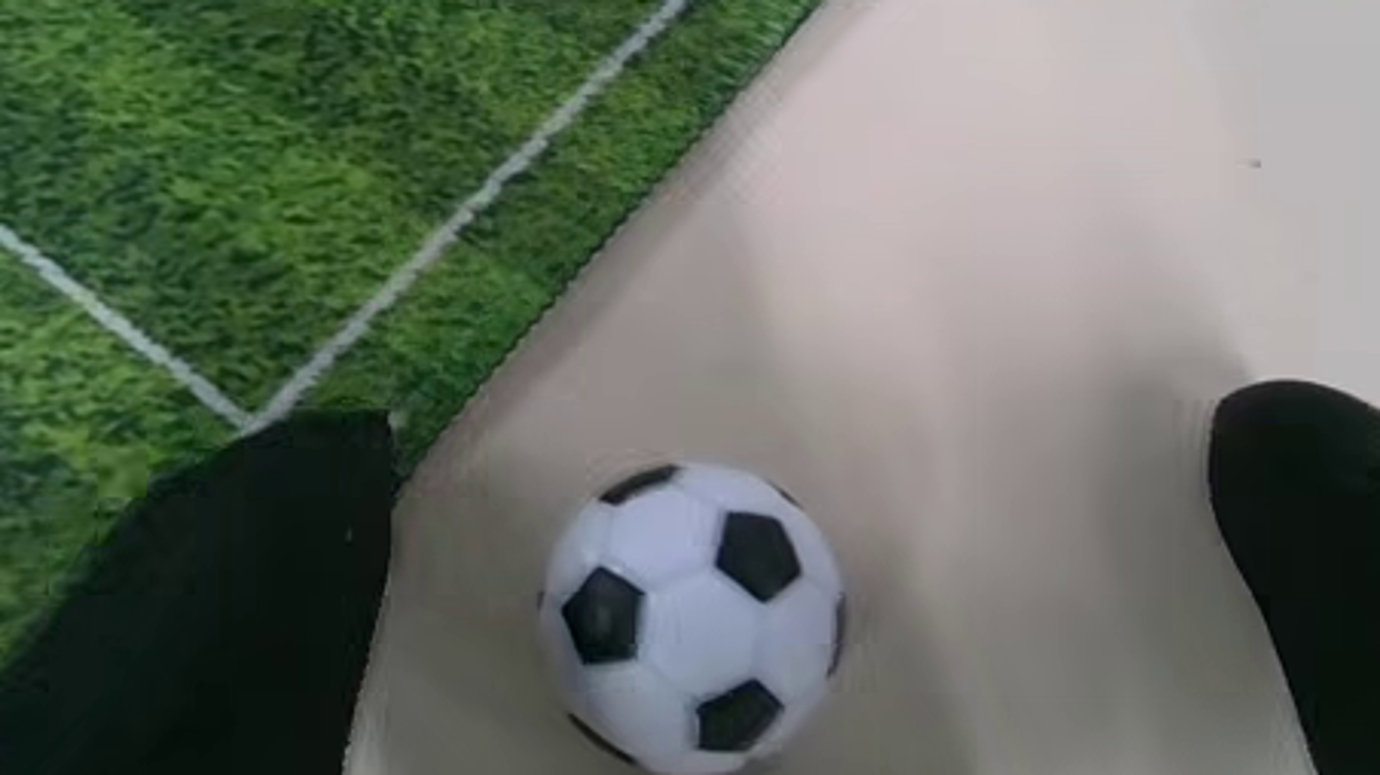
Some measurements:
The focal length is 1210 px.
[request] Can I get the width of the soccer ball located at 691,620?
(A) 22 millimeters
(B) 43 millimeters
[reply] A
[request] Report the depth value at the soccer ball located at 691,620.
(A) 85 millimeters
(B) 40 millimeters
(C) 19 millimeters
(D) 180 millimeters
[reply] A
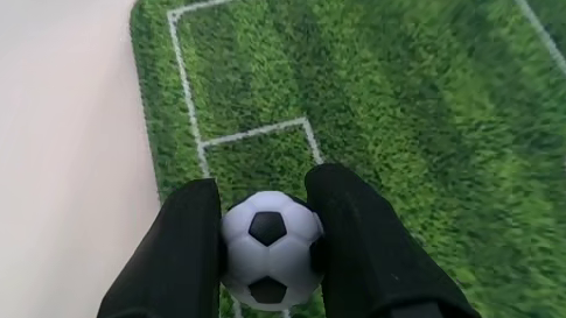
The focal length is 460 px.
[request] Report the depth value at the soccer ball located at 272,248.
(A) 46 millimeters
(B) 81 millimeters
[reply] B
